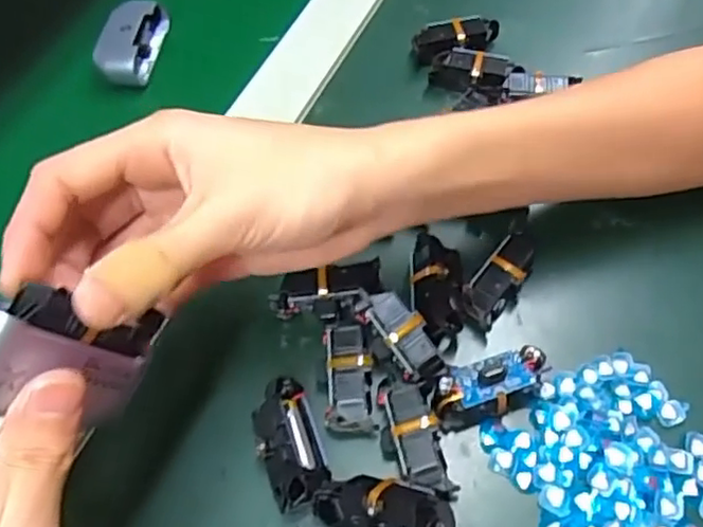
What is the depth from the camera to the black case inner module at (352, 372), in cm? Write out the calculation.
Edge pixels: (349, 323), (350, 436)
Real span across the view ≈ 5.2 cm
Span in pixels = √((350 - 349)² + (436 - 323)²) = 113 px
Focal length ≈ 690 px
Depth = focal length · real span / span in pixels = 690 · 5.2 / 113 = 31.8 cm
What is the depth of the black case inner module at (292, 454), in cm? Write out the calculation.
Edge pixels: (269, 384), (308, 506)
Real span across the view ≈ 5.5 cm
Span in pixels = √((308 - 269)² + (506 - 384)²) = 128 px
Depth = focal length · real span / span in pixels = 690 · 5.5 / 128 = 29.6 cm
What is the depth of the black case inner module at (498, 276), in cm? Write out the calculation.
Edge pixels: (532, 243), (466, 322)
Real span across the view ≈ 5.1 cm
Span in pixels = √((532 - 466)² + (322 - 243)²) = 103 px
Depth = focal length · real span / span in pixels = 690 · 5.1 / 103 = 34.2 cm
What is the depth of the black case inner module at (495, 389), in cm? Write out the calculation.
Edge pixels: (431, 399), (545, 366)
Real span across the view ≈ 5.3 cm
Span in pixels = √((545 - 431)² + (399 - 366)²) = 119 px
Depth = focal length · real span / span in pixels = 690 · 5.3 / 119 = 30.7 cm
